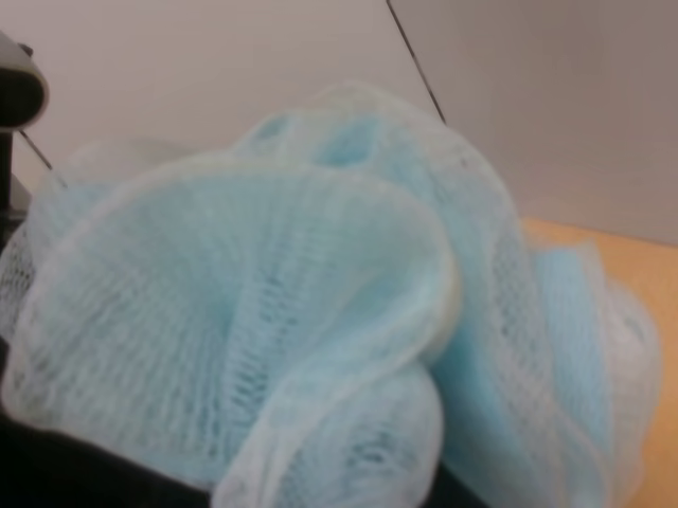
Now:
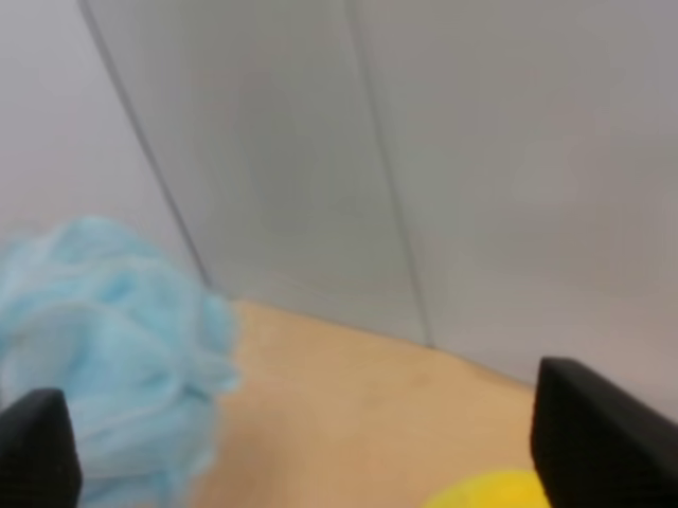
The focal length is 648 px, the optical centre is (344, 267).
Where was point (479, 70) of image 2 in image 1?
out of view
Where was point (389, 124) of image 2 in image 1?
out of view
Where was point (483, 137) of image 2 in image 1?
out of view
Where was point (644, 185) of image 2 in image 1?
out of view
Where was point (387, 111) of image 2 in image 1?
out of view
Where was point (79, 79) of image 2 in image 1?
out of view
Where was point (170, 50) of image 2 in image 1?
out of view
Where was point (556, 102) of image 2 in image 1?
out of view
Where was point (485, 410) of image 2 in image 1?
out of view
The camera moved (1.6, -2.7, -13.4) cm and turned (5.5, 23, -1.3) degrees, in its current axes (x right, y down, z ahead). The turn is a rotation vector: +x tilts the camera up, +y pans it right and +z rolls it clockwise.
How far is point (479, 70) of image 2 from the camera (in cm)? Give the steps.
Match in image 1: out of view, so can't triangulate
Depth ≈ 48.6 cm
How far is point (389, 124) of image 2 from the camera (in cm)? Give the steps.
Match in image 1: out of view, so can't triangulate
Depth ≈ 57.6 cm
